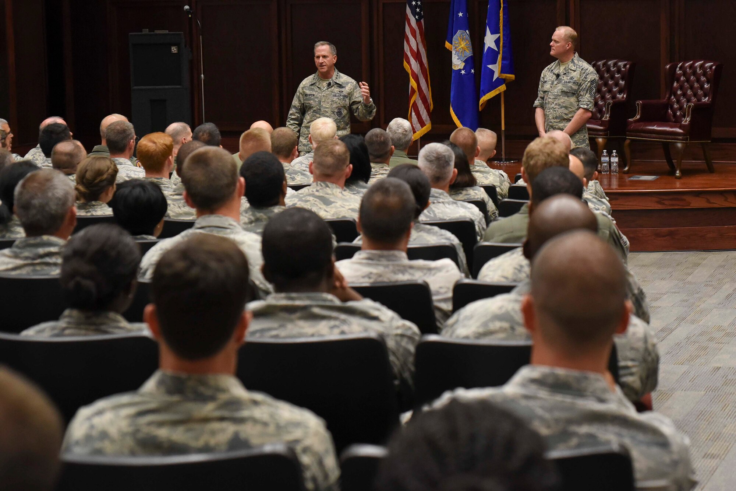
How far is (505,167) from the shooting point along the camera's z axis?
19172mm

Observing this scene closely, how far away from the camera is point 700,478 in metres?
5.92

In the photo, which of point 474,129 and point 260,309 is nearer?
point 260,309

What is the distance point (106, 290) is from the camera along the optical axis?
4227 millimetres

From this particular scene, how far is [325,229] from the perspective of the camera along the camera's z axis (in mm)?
4605

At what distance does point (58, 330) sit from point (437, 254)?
2.46m

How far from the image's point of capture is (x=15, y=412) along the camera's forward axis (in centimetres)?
153

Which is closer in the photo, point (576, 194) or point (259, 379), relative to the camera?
point (259, 379)

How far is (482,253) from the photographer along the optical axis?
6699mm

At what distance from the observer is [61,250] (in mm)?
5195

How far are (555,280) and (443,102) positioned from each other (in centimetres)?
1823

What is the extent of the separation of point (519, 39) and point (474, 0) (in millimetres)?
675

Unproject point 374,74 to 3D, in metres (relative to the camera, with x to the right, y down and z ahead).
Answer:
(0.07, -2.00, 21.00)

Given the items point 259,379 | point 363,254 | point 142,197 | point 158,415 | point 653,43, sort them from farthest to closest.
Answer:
point 653,43 → point 142,197 → point 363,254 → point 259,379 → point 158,415

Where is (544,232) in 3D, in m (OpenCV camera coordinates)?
(0.42, -0.03, 4.30)

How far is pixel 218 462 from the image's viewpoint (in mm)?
2500

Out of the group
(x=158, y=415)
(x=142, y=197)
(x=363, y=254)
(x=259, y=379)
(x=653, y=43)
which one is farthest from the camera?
(x=653, y=43)

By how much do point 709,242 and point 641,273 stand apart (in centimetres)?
165

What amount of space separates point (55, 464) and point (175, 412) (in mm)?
1258

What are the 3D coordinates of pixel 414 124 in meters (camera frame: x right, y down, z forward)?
(0.51, -1.31, 19.36)

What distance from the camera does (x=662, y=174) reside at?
16906mm

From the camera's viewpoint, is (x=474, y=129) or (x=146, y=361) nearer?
(x=146, y=361)

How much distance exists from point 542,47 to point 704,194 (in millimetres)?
6587
